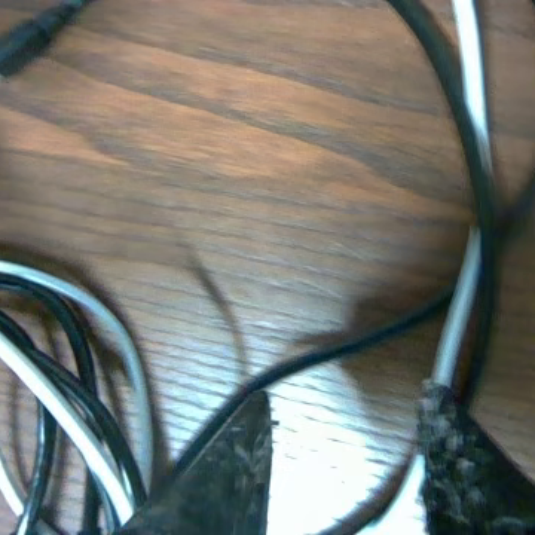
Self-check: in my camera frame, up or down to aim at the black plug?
Up.
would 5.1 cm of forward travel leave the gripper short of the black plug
Yes.
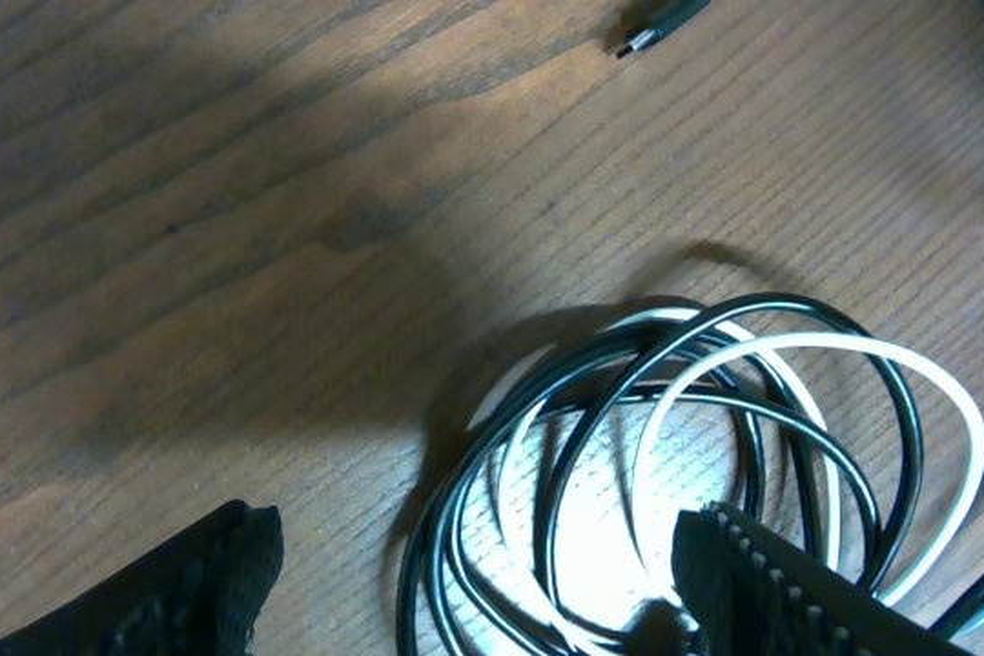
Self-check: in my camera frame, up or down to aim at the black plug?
Up.
